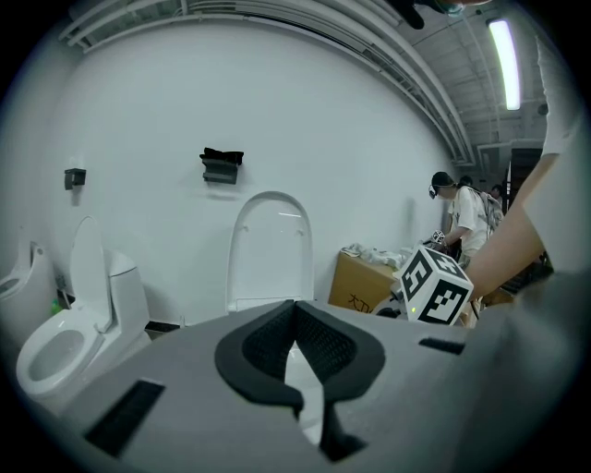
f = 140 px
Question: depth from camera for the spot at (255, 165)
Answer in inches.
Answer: 28.1

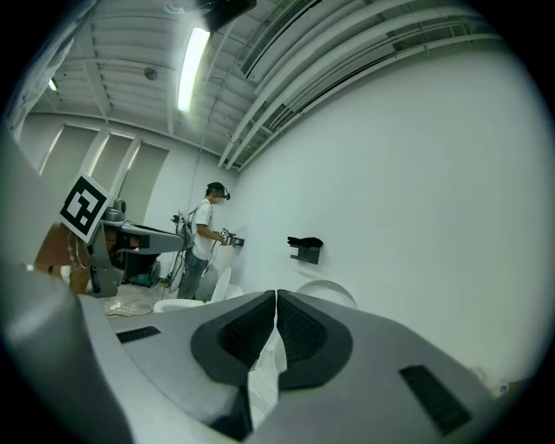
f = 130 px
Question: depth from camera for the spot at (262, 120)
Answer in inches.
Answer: 57.7

